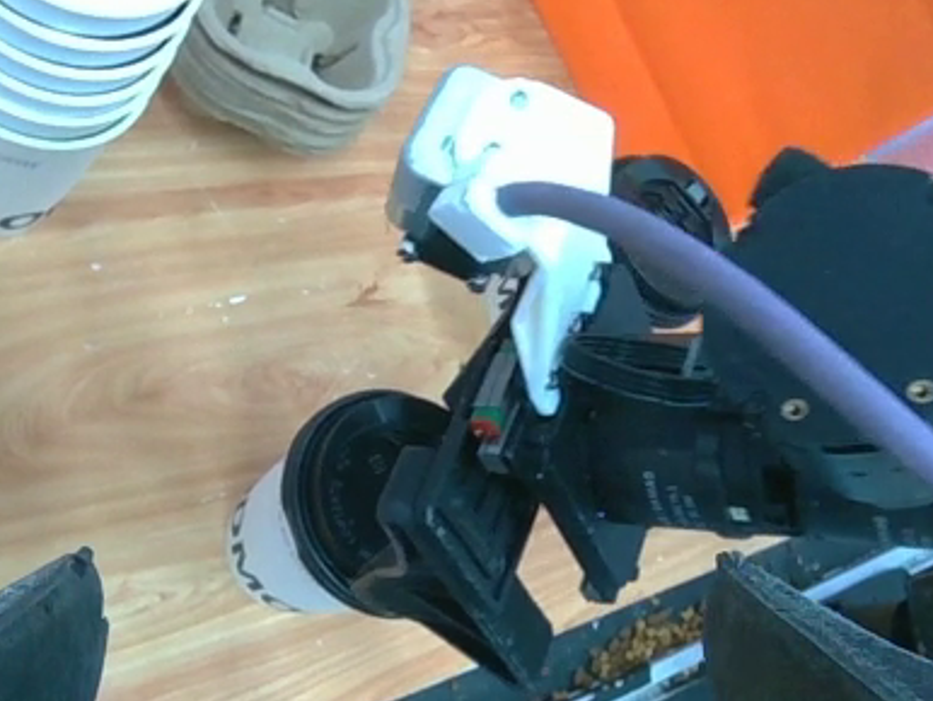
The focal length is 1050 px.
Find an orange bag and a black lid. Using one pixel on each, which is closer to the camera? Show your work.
Orange bag: at (789, 3), depth ≈ 55.5 cm
Black lid: at (375, 421), depth ≈ 40.1 cm
Compare the depths: 40.1 < 55.5
Closer to the camera: black lid
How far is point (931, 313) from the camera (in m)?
0.184
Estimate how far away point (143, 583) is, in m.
0.462
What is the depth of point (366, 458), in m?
0.396
